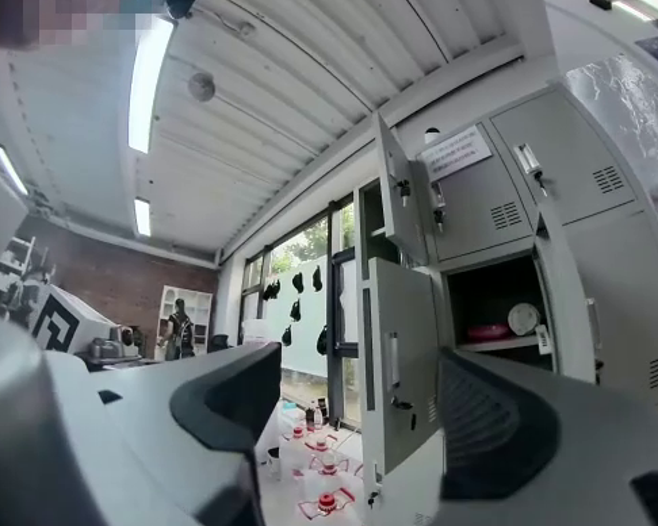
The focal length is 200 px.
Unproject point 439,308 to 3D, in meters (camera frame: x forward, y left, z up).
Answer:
(0.501, -0.296, -0.130)

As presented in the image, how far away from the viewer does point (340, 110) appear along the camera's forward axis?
1477 millimetres

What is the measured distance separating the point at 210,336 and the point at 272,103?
174.72 inches

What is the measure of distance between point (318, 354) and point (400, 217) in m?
1.899

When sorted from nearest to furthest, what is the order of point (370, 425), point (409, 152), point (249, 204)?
point (370, 425) → point (409, 152) → point (249, 204)

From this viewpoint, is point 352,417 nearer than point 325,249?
Yes

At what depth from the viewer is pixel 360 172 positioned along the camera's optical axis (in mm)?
1790

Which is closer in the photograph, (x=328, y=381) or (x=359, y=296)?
(x=359, y=296)

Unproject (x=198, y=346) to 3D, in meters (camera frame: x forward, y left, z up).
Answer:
(3.898, 2.760, -1.764)

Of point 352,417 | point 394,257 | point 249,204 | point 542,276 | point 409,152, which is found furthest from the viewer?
point 249,204

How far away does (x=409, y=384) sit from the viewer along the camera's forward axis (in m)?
0.366

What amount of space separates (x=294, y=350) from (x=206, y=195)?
2.363 meters

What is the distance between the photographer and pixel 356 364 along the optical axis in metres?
1.657

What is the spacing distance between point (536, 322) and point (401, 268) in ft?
1.347

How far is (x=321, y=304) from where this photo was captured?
2118 mm

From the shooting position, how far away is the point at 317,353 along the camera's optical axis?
2019 mm

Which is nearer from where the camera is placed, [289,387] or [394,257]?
[394,257]

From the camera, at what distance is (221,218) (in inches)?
126.83

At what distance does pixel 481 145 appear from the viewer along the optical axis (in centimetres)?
45.9

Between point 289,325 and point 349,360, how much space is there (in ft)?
3.457

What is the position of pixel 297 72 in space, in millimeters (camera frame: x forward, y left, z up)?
(1167, 289, 1401)

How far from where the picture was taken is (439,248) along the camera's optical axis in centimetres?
53.3

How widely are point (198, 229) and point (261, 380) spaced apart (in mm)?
4295
